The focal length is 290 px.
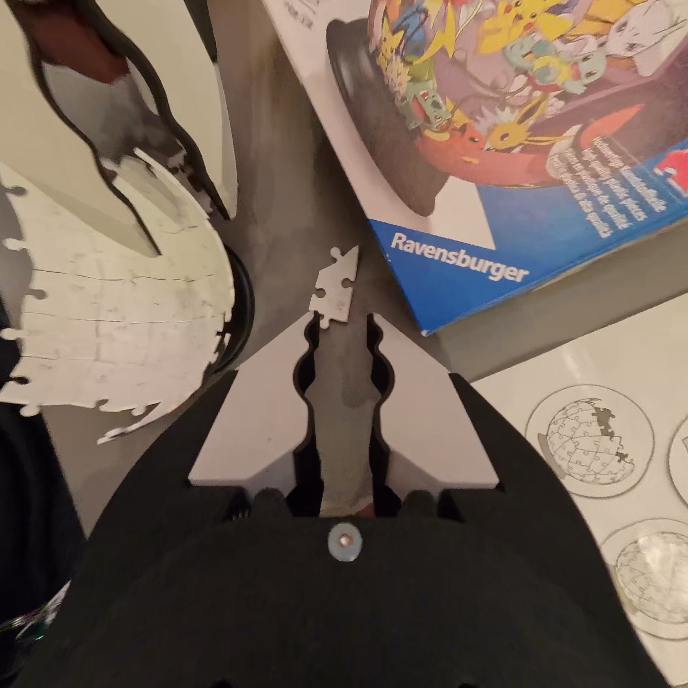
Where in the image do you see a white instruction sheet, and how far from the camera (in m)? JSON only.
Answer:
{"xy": [595, 409], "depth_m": 0.132}

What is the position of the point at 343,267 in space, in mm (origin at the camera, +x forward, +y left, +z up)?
(158, 0, 42)

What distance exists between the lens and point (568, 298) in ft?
0.437

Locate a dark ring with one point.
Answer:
(244, 297)

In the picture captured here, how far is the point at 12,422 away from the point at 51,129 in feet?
0.832

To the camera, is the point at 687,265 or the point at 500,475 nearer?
the point at 500,475

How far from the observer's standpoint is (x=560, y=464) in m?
0.136

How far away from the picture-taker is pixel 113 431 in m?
0.168

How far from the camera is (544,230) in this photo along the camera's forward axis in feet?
0.304

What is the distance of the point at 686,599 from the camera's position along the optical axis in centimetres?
12.6

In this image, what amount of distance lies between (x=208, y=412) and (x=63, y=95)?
0.284 m

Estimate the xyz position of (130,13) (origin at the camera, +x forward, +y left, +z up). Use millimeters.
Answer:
(91, 68, 105)

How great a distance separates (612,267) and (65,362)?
274 millimetres

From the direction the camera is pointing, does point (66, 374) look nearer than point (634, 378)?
No

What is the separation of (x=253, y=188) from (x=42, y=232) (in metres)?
0.109

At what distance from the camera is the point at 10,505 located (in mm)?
214

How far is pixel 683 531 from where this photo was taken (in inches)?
4.93

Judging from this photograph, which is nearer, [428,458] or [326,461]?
[428,458]

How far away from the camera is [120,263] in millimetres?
161
